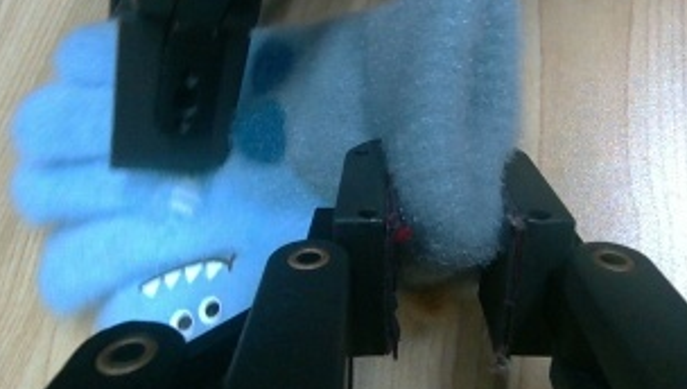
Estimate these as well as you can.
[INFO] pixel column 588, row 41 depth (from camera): 11.9 centimeters.
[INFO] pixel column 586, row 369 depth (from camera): 6.3 centimeters.
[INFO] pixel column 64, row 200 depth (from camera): 10.8 centimeters.
